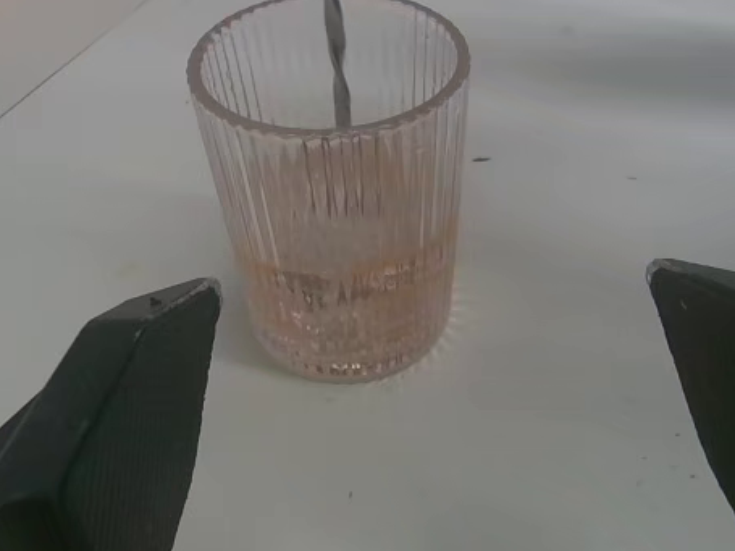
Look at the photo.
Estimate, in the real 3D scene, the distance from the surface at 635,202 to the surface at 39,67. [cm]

30.3

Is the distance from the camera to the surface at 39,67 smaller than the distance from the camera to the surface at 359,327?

No.

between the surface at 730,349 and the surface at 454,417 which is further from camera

surface at 454,417

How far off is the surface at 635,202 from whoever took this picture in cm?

24.0

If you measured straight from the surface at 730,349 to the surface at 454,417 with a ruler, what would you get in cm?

11.3

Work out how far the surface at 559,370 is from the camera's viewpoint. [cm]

19.3

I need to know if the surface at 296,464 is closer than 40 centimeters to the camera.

Yes.

